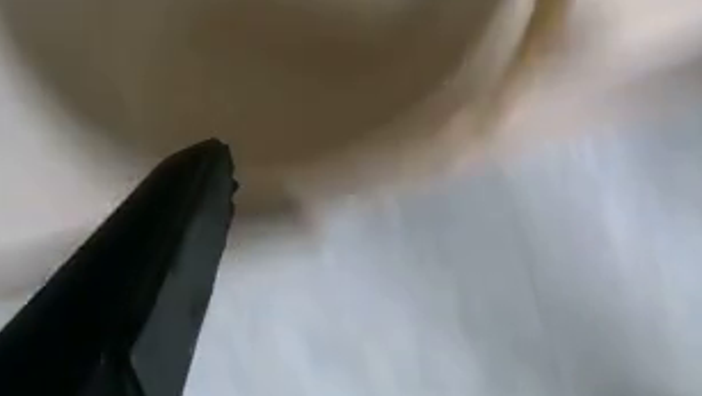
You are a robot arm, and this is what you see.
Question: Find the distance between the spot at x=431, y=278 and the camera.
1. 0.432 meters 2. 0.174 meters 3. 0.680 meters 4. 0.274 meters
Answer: 3

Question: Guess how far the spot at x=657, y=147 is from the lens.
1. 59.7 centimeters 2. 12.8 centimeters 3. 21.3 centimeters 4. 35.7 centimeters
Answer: 1

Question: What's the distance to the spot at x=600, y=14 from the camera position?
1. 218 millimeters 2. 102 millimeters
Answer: 1

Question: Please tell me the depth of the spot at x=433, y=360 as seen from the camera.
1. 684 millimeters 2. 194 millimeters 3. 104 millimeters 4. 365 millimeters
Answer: 1

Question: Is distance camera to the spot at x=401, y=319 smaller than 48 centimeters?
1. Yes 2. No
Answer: 2

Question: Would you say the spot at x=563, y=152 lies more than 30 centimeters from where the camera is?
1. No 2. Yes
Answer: 2

